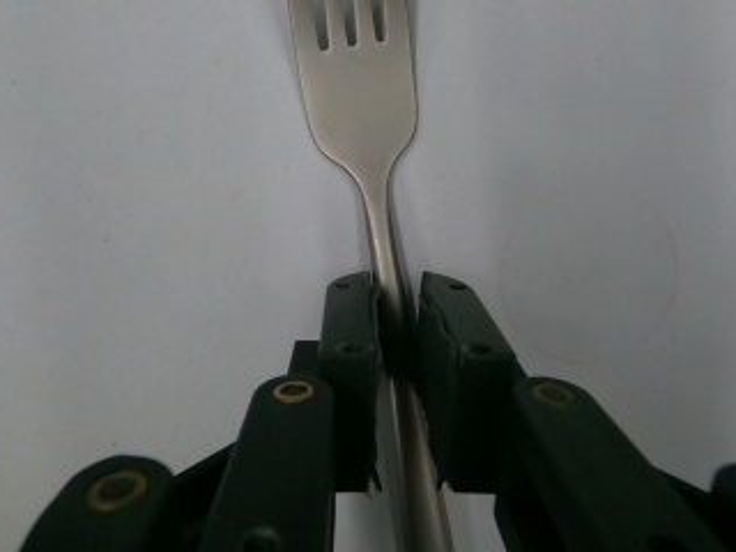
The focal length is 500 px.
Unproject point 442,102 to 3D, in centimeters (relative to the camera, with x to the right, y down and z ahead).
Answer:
(1.6, -3.7, 10.8)

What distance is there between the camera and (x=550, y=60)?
0.108 metres

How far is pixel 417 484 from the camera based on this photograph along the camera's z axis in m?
0.094

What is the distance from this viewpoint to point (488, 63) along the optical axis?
0.107 m

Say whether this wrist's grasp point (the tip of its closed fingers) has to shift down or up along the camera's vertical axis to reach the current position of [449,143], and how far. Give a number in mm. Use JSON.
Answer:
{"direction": "up", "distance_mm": 35}

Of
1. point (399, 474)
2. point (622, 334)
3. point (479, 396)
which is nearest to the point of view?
point (479, 396)

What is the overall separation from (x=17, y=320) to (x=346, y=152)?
82mm

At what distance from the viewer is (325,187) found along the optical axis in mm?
106

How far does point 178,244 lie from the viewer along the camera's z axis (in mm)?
107

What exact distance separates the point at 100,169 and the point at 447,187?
7.5cm

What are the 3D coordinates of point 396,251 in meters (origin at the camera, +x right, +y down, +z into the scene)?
(0.005, -0.005, 0.099)

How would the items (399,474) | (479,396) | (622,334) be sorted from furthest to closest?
(622,334), (399,474), (479,396)

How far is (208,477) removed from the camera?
0.198ft

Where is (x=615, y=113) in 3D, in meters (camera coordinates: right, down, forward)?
(0.053, -0.035, 0.110)

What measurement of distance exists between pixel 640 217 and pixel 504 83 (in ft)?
0.138

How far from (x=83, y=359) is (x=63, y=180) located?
4.0 centimetres

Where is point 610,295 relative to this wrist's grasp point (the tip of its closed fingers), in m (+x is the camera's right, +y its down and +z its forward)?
(0.051, -0.002, 0.001)

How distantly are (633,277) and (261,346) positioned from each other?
0.084 meters

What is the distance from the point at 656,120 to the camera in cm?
11.1

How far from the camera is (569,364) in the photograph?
11.5 centimetres

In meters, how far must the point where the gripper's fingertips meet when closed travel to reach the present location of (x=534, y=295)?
0.033

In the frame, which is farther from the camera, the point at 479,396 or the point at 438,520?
the point at 438,520

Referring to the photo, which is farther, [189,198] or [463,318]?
[189,198]

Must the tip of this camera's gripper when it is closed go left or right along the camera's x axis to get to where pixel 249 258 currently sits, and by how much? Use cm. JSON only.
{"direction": "left", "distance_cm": 2.9}

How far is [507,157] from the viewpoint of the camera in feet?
0.359
